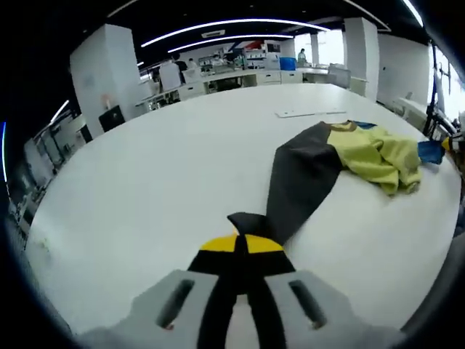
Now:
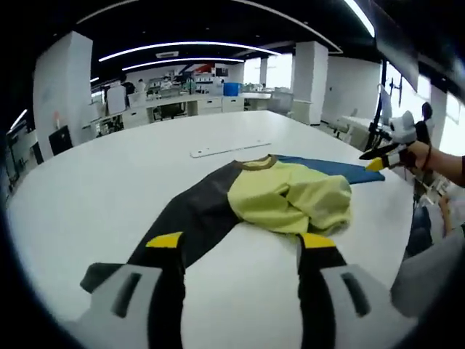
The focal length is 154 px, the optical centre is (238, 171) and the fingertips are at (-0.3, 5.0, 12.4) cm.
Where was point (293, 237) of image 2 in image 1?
[387, 187]
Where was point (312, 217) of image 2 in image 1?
[401, 171]
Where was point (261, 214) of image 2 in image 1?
[363, 164]
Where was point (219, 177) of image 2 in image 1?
[313, 134]
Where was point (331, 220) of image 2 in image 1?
[411, 178]
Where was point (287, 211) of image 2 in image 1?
[381, 164]
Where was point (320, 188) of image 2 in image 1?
[404, 146]
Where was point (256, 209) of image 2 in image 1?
[358, 159]
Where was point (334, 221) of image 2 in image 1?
[413, 179]
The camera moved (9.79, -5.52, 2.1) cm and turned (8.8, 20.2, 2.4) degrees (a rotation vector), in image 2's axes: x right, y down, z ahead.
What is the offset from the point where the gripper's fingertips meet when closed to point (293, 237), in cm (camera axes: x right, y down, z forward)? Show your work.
In image 1: (387, 187)
Lens distortion: too large to triangulate
Depth ~ 23.2 cm
Right of the camera ~ 9.2 cm
Down from the camera ~ 11.2 cm
Offset = (right, down, depth) - fingertips = (9.2, 11.2, 23.2) - (-0.3, 5.0, 12.4) = (9.5, 6.2, 10.8) cm
Is that point where the fingertips would close? no
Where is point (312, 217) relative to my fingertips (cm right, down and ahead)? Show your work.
In image 1: (401, 171)
Lens distortion: too large to triangulate
Depth ~ 22.3 cm
Right of the camera ~ 12.1 cm
Down from the camera ~ 7.7 cm
Offset = (right, down, depth) - fingertips = (12.1, 7.7, 22.3) - (-0.3, 5.0, 12.4) = (12.4, 2.7, 9.9) cm
Is that point where the fingertips would close? no
